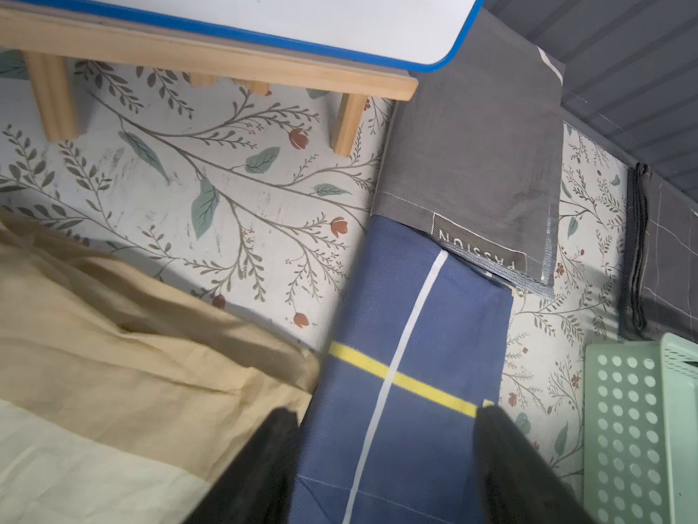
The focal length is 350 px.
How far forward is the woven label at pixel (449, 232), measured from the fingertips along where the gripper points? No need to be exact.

about 8 inches

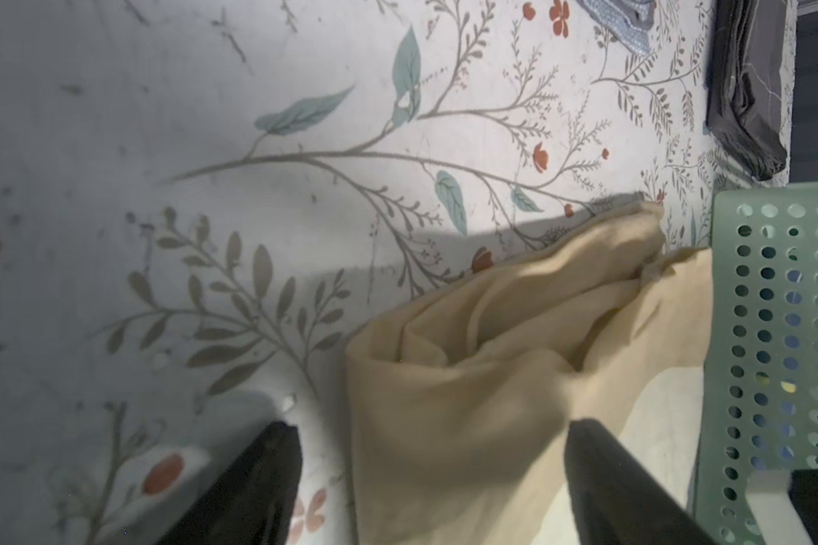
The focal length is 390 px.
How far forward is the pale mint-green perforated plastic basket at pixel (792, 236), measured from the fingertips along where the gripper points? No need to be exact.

about 7 inches

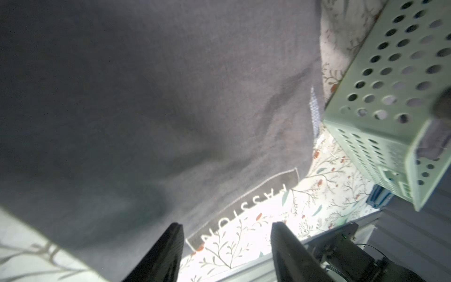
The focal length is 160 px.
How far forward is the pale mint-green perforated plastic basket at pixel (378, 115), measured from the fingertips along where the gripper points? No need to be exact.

about 3 inches

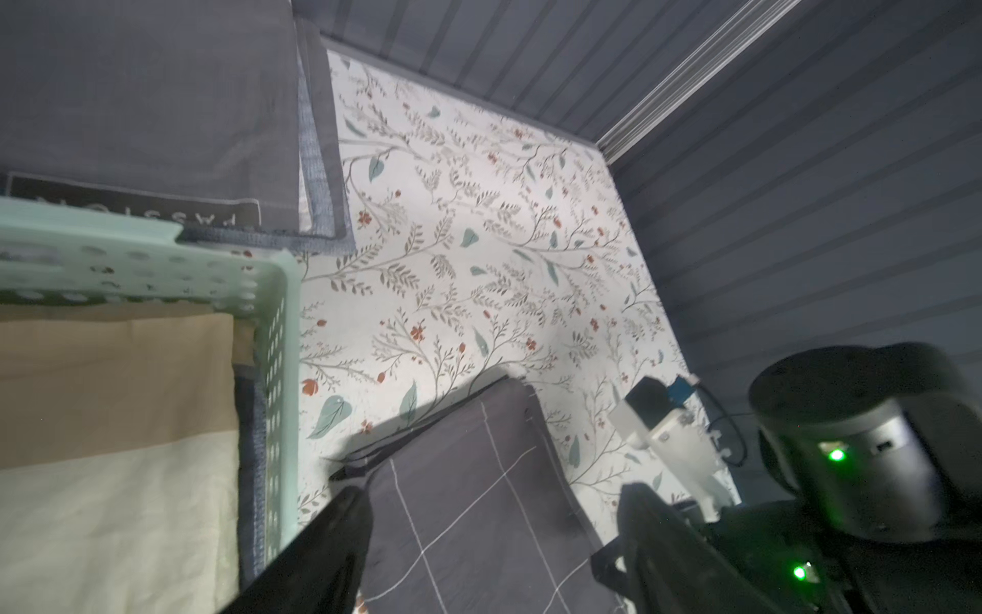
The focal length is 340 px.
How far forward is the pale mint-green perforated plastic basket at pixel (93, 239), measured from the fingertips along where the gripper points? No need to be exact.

about 3 inches

